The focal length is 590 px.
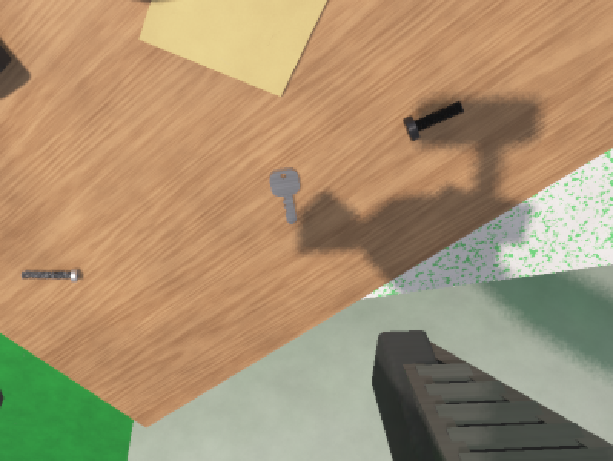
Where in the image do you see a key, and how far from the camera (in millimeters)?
[286,189], 385 millimeters

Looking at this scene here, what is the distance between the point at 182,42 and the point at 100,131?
0.253 feet

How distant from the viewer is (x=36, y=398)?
5.036 ft

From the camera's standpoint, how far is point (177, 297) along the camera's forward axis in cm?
43.1

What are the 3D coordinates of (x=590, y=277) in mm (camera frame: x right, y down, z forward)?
(385, 65, 857)

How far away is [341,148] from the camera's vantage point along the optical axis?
1.235 feet

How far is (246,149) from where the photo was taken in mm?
369

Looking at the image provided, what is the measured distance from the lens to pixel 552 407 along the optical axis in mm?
688

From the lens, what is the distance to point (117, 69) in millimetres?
330

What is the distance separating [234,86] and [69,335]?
0.241 metres

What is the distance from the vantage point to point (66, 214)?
38.0 centimetres

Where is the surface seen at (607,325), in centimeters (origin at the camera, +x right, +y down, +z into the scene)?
(37.2, 11.9, 78.3)

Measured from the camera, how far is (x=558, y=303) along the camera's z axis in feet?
2.693

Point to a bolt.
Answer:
(430, 120)
